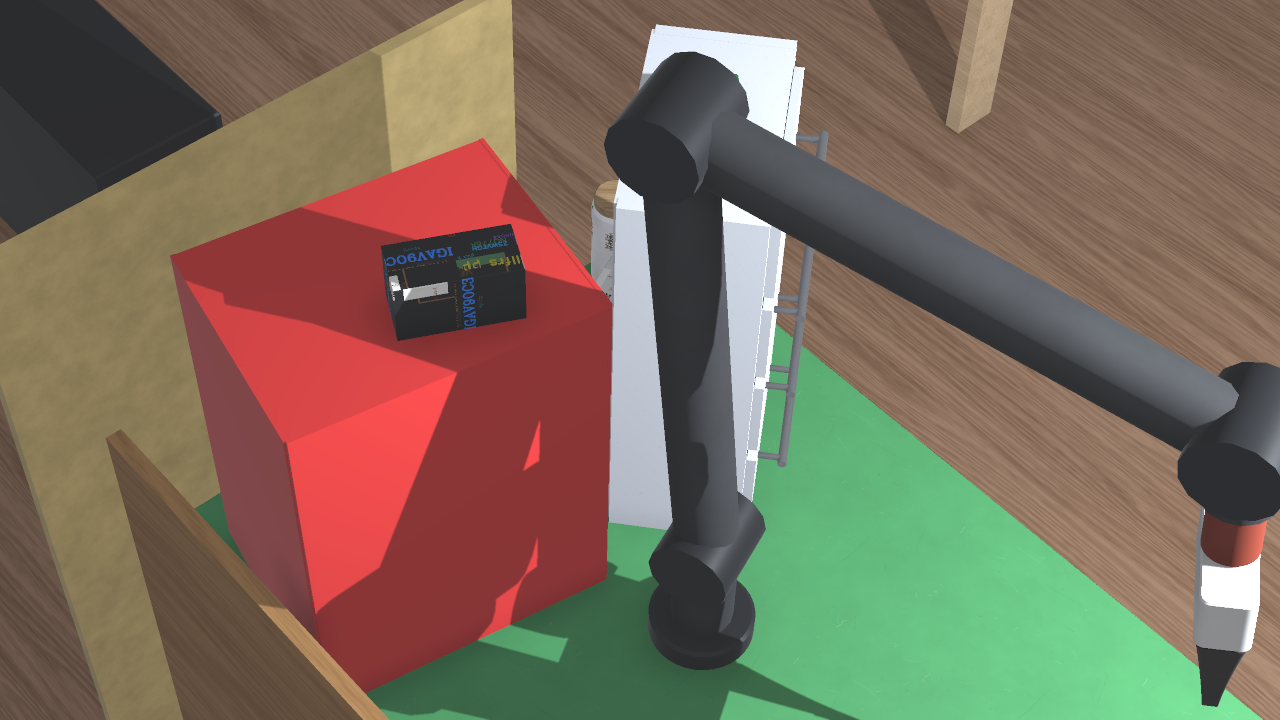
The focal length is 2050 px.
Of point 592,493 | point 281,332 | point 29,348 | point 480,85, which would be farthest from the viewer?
point 480,85

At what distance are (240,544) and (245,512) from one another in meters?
0.134

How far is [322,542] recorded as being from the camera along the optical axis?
2080 mm

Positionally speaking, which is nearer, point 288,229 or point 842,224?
point 842,224

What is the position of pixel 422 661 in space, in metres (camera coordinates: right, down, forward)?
(-0.248, 0.344, 2.338)

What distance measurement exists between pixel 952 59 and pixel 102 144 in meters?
1.897

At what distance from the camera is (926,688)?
7.685ft

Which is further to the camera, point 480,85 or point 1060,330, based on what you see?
point 480,85

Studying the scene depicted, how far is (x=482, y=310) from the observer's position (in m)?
2.028

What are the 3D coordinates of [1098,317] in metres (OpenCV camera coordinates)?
(0.397, -0.037, 1.772)

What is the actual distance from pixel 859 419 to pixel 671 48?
601 mm

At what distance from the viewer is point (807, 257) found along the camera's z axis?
231.5 cm

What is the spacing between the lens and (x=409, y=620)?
226.5cm

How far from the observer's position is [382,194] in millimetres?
2165

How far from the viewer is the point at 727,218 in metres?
2.073

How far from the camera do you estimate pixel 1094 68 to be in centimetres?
449.2

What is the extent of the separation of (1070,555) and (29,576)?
71.77 inches

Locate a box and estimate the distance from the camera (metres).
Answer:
[454,282], 1.988 metres
